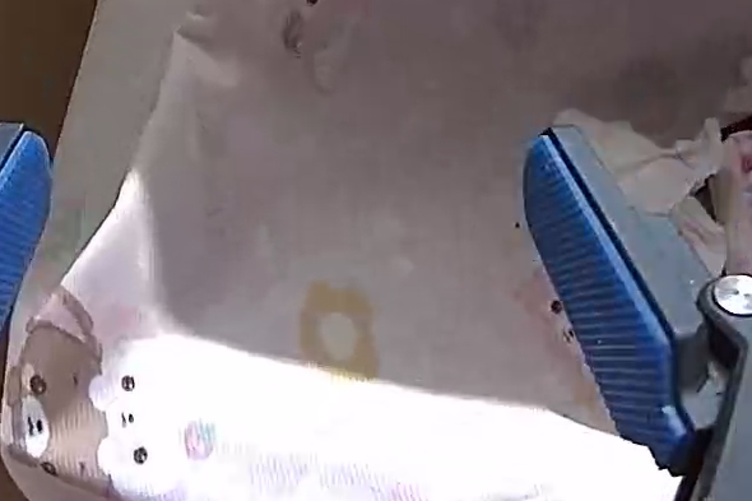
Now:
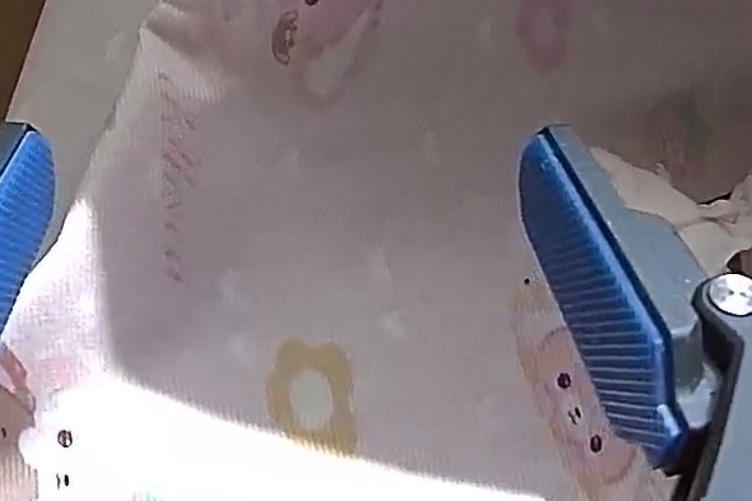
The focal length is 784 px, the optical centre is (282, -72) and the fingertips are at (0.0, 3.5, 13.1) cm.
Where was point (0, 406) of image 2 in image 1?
[71, 355]
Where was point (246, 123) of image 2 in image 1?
[265, 105]
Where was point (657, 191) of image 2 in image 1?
[620, 138]
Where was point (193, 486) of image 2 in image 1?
[240, 416]
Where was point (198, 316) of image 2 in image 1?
[237, 270]
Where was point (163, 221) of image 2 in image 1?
[203, 190]
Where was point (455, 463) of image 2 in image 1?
[465, 382]
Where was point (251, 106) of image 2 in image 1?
[269, 91]
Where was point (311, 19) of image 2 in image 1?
[313, 17]
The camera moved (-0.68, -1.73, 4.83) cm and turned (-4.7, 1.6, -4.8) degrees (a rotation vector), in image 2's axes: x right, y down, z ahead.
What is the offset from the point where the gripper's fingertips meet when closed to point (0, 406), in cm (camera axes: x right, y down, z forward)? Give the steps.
Match in image 1: (71, 355)
Lens distortion: too large to triangulate
Depth by eye ≈ 16.4 cm
Right of the camera ≈ -7.2 cm
Down from the camera ≈ 12.2 cm
Offset = (right, down, depth) − fingertips = (-7.2, 12.2, 16.4) − (0.0, 3.5, 13.1) = (-7.2, 8.7, 3.3) cm
Would closing now pinch that exact spot? no
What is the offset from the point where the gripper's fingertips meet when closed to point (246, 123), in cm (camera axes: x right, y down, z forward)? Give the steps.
Match in image 1: (265, 105)
Lens distortion: small
Corrected for the turn = (265, 105) rotated by (4.7, -1.6, 4.8) degrees = (232, 36)
Shift in y = 36 − 123 = -87 px
Pixels from centre = 36 − (-72) = 108 px
Depth = (focal length × move down − pixels from centre × move ahead) ÷ shift = (784 × (-1.73) − 108 × 4.83) ÷ (-87) = (-1356.32 − 521.64) ÷ (-87) = -1877.96 ÷ (-87) = 21.6 cm
Right of the camera = (x − centre x) × depth ÷ focal length = (246 − 282) × 21.6 ÷ 784 = -1.0 cm
Down from the camera = (y − centre y) × depth ÷ focal length = (123 − (-72)) × 21.6 ÷ 784 = 5.4 cm
Offset = (right, down, depth) − fingertips = (-1.0, 5.4, 21.6) − (0.0, 3.5, 13.1) = (-1.0, 1.9, 8.5) cm
Would closing now pinch that exact spot? no
